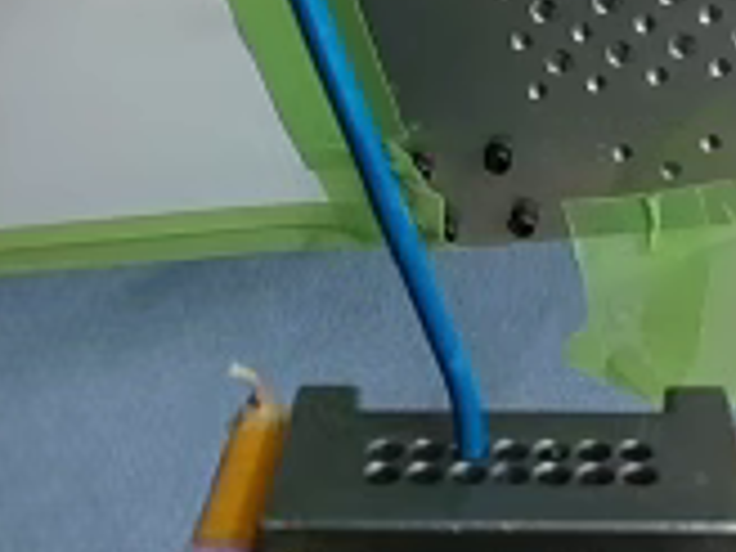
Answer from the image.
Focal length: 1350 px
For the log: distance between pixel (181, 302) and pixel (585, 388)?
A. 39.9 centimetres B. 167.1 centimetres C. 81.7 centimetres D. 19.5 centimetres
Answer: D.
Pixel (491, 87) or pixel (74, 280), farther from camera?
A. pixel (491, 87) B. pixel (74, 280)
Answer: B.
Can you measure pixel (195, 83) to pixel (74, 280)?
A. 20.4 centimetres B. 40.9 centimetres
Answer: A.
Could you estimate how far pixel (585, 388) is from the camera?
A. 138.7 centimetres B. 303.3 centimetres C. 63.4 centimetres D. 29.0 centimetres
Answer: C.
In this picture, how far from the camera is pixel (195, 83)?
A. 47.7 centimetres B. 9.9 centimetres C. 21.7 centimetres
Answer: A.
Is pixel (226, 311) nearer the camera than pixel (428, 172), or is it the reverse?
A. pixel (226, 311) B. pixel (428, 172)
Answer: B.
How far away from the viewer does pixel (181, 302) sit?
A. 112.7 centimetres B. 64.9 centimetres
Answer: B.
